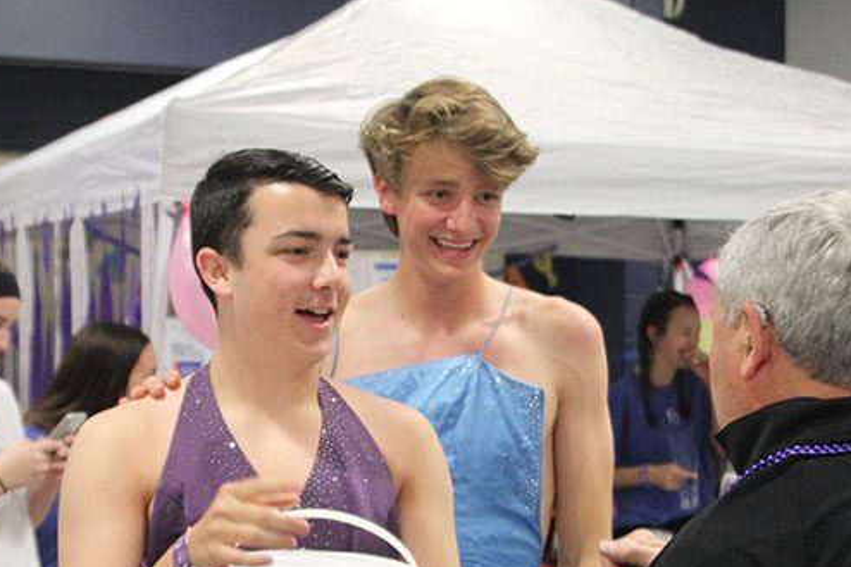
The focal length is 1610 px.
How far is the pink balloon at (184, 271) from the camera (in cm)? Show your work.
Endpoints: (178, 218), (211, 350)
Physical span ≈ 33.2 cm
Apparent span = √((211 - 178)² + (350 - 218)²) = 136 px
Distance = focal length × physical span / apparent span = 1610 × 33.2 / 136 = 393.0 cm
